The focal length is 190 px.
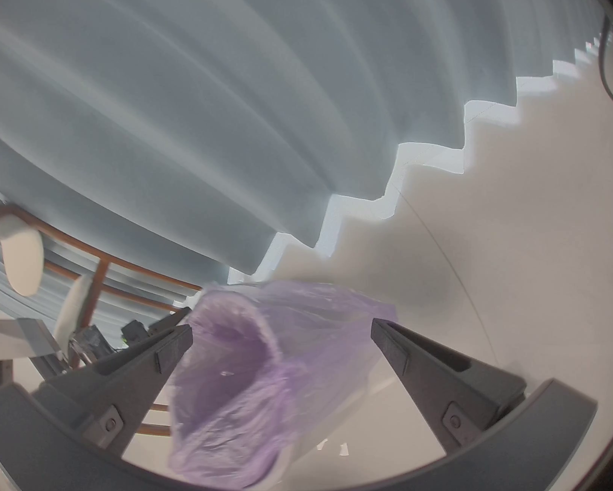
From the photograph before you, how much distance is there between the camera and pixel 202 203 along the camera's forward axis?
14.76 inches

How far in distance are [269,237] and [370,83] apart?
0.432m

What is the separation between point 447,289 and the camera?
285 mm

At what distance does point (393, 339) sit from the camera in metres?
0.081

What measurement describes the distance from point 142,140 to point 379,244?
1.600 ft

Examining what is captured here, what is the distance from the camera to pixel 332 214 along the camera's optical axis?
18.56 inches

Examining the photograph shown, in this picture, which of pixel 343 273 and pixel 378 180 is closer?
pixel 378 180

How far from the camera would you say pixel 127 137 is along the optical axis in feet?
0.756

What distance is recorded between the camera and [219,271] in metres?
0.574

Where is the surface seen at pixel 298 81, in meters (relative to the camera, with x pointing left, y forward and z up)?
(0.004, 0.183, 0.190)

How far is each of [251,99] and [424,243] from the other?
0.383 m

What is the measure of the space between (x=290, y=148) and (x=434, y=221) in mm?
309

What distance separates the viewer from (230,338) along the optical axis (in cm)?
26.8

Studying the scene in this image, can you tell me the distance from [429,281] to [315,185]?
0.294m

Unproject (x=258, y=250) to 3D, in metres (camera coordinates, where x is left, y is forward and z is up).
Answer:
(0.131, 0.528, -0.016)

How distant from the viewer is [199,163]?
9.11 inches

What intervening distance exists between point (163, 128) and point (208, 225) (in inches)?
9.69

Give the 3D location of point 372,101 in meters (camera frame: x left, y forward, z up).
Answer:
(-0.123, 0.289, 0.250)

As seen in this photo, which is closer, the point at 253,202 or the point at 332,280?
the point at 253,202

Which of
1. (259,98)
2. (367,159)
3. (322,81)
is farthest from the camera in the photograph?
(367,159)

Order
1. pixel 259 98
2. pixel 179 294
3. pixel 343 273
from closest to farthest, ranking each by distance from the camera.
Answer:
pixel 259 98, pixel 343 273, pixel 179 294

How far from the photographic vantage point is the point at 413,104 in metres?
0.285

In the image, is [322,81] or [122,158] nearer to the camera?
[322,81]
